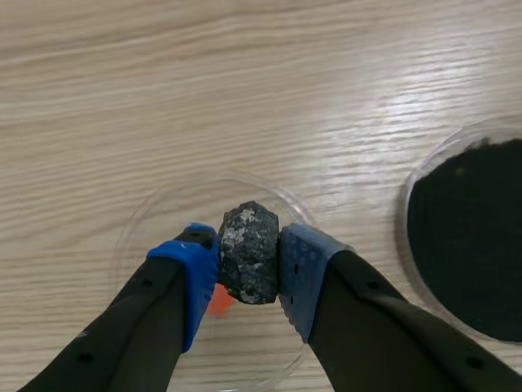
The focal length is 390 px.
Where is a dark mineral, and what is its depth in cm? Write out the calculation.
Location: (249, 228)
Edges: (247, 303), (249, 202)
Span in pixels = √((249 − 247)² + (303 − 202)²) = 101 px
Physical span ≈ 3.7 cm
Distance = focal length × physical span / span in pixels = 390 × 3.7 / 101 = 14.3 cm
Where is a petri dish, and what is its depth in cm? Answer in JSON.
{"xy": [247, 348], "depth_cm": 16.2}
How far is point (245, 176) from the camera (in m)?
0.174
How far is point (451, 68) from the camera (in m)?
0.170
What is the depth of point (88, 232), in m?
0.179
